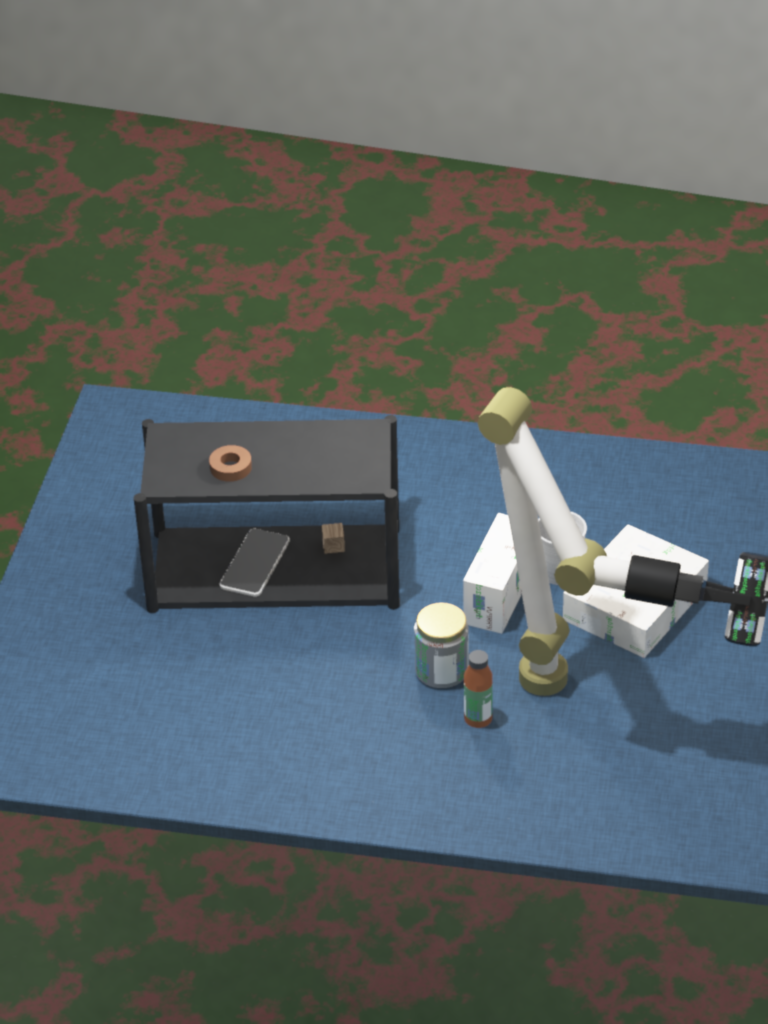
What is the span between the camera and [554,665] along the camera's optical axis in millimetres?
4074

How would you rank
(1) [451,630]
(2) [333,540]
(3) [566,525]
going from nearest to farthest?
(3) [566,525], (1) [451,630], (2) [333,540]

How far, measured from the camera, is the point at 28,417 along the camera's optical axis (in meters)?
5.98

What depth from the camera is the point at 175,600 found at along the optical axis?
4253 millimetres

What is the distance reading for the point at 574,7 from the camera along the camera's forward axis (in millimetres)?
6329

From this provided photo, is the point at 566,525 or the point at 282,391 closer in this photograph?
the point at 566,525

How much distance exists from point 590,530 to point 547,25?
2362 mm

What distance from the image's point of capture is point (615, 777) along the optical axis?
395.8cm

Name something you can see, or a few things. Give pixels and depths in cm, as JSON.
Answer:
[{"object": "phone", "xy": [254, 562], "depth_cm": 430.6}, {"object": "block", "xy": [333, 538], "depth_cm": 431.0}]

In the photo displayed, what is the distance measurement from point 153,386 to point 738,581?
2.55 m

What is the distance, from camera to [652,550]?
13.928 ft

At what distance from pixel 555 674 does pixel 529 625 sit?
10.7cm

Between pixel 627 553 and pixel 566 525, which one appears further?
pixel 627 553

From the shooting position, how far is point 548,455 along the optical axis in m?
4.53

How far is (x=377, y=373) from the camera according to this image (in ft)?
19.92

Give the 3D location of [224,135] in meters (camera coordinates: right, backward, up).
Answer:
(-0.427, -6.839, 1.007)

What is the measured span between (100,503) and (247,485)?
447 mm

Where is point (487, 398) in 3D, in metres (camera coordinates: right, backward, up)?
(0.243, -5.993, 0.266)
